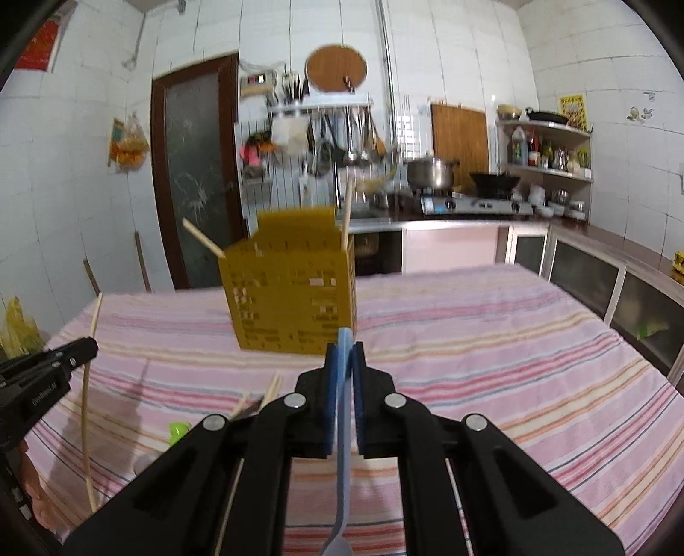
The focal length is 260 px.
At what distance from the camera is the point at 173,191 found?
1.409 meters

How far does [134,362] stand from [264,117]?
4.892 ft

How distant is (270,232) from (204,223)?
1468mm

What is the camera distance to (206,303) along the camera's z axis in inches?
17.51

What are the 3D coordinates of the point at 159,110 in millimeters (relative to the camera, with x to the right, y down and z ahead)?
(-1233, -1140, 1158)

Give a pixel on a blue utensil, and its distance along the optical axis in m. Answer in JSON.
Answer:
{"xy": [344, 428], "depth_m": 0.100}

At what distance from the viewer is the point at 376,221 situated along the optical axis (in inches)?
42.95

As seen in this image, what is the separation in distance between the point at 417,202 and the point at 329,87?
0.892 meters

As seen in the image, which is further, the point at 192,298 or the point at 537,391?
the point at 192,298

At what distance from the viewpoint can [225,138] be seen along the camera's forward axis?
132.0cm

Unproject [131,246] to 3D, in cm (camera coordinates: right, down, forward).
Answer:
(-148.0, -24.5, 139.6)

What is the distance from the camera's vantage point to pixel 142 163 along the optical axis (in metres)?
1.275

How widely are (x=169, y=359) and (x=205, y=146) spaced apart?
1532 millimetres

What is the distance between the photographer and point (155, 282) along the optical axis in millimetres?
1607

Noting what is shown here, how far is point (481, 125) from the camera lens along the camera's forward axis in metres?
1.399

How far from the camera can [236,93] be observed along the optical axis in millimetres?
1208

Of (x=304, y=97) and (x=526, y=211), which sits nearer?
(x=526, y=211)

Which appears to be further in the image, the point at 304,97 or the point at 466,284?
the point at 304,97
